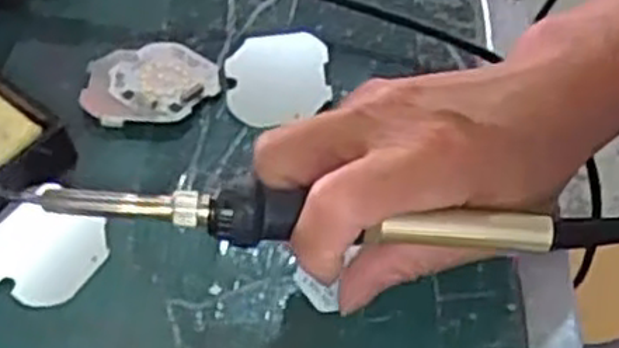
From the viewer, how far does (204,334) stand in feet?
1.18

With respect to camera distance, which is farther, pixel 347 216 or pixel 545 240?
pixel 545 240

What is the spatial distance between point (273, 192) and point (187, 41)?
0.548 ft

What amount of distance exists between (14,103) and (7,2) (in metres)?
0.08

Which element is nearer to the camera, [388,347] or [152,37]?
[388,347]

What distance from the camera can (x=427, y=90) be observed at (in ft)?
1.04

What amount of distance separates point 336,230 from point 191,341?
10.2 centimetres

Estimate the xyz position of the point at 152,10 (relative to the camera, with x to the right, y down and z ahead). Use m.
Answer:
(-0.078, -0.081, 0.463)

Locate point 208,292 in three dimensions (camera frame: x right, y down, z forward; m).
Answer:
(-0.040, 0.047, 0.369)

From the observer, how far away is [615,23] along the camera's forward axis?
35.7 cm

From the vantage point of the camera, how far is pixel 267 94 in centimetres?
42.4

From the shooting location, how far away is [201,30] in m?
0.46

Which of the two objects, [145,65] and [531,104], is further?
[145,65]

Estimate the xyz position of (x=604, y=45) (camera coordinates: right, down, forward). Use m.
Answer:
(0.109, -0.048, 0.348)

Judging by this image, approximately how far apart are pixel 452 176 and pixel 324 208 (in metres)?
0.04

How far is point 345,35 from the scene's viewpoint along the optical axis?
17.79 inches

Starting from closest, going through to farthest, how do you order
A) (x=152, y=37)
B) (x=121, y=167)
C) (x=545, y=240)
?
(x=545, y=240) < (x=121, y=167) < (x=152, y=37)

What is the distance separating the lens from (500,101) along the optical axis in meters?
0.32

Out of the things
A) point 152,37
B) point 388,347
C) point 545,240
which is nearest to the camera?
point 545,240

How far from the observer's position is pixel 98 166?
41.5cm

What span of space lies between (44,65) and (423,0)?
18.6 centimetres

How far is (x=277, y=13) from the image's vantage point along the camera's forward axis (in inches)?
18.00

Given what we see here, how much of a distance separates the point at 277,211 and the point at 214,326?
76 millimetres
